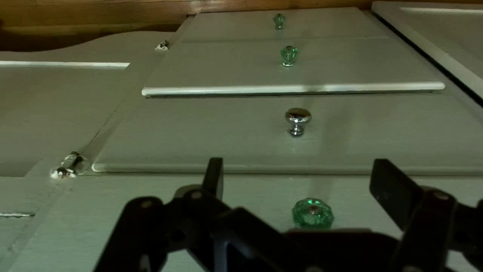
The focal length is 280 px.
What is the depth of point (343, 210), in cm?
23.8
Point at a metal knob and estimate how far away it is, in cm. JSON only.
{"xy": [297, 115], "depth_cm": 31.8}
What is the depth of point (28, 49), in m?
0.925
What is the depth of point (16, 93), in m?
0.468
